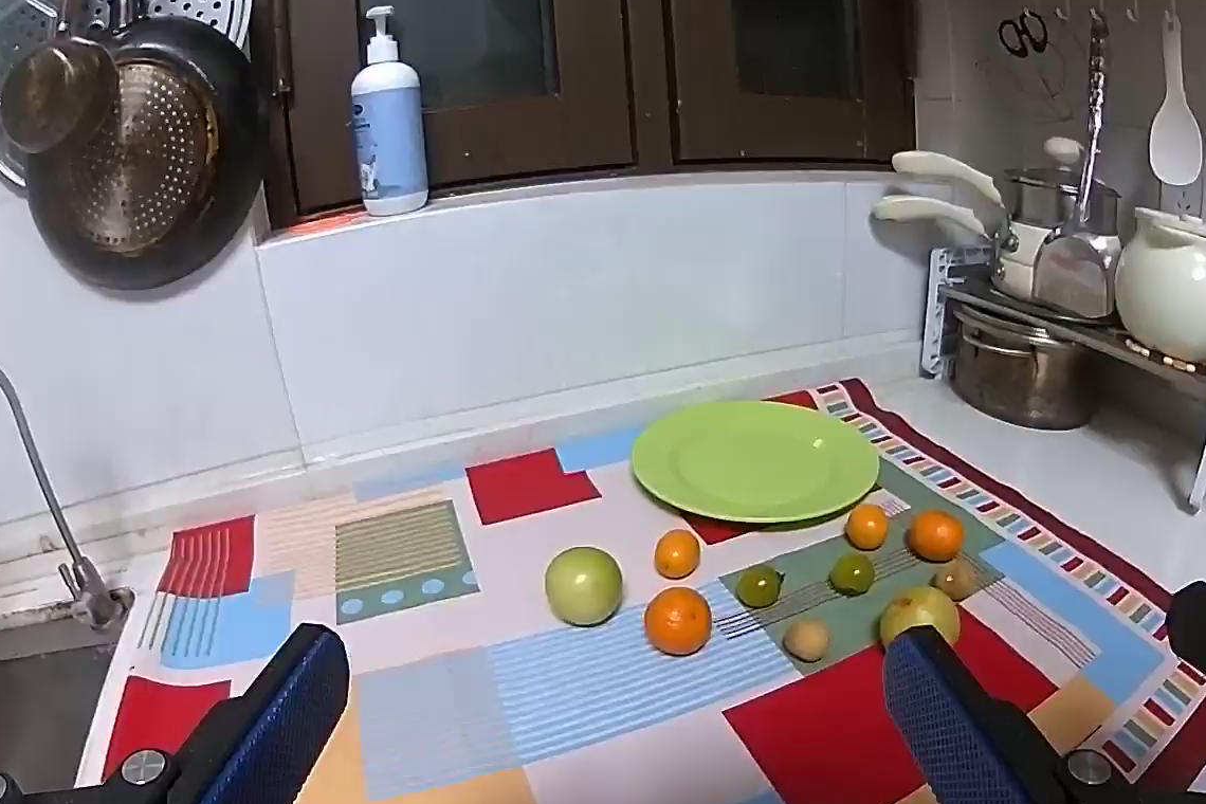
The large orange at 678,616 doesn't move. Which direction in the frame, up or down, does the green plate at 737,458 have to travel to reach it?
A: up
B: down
B
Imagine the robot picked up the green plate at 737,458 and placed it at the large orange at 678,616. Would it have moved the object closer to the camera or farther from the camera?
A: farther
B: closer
B
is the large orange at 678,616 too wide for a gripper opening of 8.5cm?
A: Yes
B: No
B
